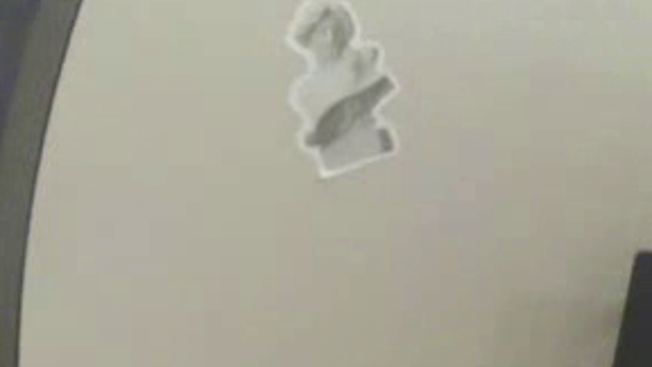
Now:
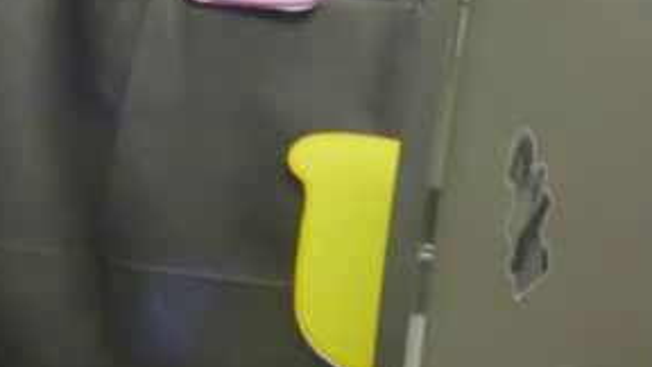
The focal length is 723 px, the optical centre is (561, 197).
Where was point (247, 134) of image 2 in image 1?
hidden
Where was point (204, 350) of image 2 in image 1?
hidden
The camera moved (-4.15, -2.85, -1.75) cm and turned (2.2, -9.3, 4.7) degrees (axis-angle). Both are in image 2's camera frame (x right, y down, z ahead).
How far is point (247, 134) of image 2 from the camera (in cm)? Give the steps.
In image 1: hidden, so can't triangulate
Estimated depth ≈ 49.7 cm
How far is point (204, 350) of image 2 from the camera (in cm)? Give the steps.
In image 1: hidden, so can't triangulate
Estimated depth ≈ 47.7 cm
